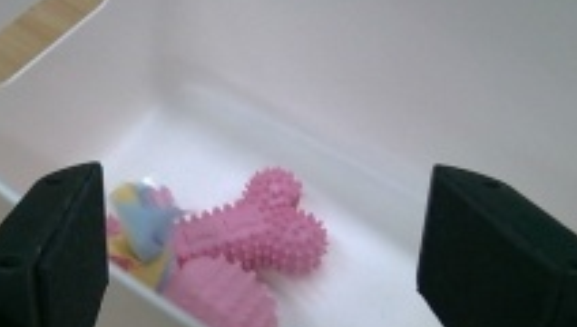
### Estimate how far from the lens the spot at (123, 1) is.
The spot at (123, 1) sits about 30.2 cm away.

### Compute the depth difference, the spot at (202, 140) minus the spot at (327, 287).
Looks like 4.9 cm.

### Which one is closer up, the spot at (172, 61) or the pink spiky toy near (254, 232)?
the pink spiky toy near (254, 232)

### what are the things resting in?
they're lying in the bottom of a white plastic bin.

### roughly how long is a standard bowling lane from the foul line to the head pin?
it's 60 feet, or about 18 metres.

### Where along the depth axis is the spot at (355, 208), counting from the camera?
Maybe 32.5 cm.

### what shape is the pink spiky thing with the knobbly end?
like a bone

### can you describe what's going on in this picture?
a gripper with two black fingers is held over a white bin. inside the bin there's a pink spiky toy, another pink item next to it, and something with blue and yellow parts. most of the rest of the bin looks empty.

